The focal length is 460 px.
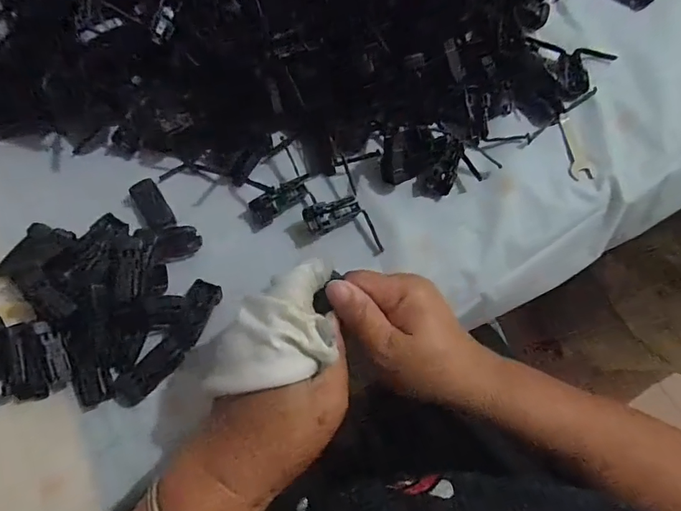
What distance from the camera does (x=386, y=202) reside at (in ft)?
1.22

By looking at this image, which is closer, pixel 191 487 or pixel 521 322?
pixel 191 487

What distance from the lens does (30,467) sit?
11.96 inches

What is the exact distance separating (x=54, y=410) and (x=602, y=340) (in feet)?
3.13

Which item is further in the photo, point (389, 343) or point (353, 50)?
point (353, 50)

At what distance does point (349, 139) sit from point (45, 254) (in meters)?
0.25

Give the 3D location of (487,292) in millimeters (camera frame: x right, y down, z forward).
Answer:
(115, 29, 360)

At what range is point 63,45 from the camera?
0.35 m

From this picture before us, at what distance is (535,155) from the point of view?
0.39m

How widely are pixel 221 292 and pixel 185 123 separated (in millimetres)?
143

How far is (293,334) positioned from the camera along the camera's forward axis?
0.24 m

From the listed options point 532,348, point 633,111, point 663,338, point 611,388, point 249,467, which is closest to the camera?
point 249,467

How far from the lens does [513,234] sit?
1.204 feet

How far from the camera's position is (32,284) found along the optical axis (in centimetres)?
31.8

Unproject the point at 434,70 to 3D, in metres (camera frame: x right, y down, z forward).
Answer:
(0.076, -0.149, 0.370)

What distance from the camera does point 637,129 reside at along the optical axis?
392 mm

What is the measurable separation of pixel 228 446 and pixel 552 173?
32.4cm

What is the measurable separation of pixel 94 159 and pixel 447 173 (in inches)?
11.79

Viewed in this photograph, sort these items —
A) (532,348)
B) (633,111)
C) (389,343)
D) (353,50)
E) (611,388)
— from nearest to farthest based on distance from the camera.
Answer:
1. (389,343)
2. (353,50)
3. (633,111)
4. (611,388)
5. (532,348)

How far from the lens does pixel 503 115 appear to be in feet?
1.30

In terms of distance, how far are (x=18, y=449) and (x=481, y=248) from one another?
357mm

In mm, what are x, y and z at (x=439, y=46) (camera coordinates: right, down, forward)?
(78, -166, 366)

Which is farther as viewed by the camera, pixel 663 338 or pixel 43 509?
pixel 663 338
